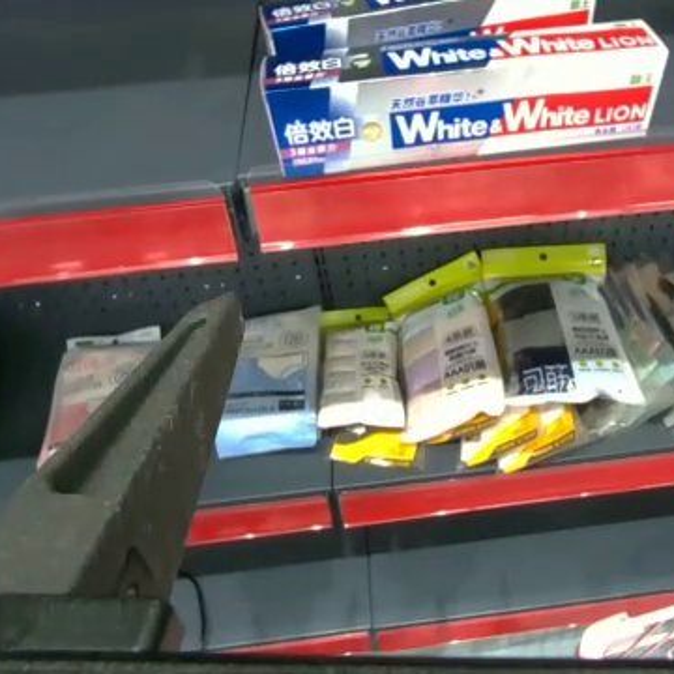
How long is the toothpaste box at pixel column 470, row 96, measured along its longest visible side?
About 22.4 centimetres.
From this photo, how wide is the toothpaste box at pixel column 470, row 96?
Approximately 6.4 centimetres.
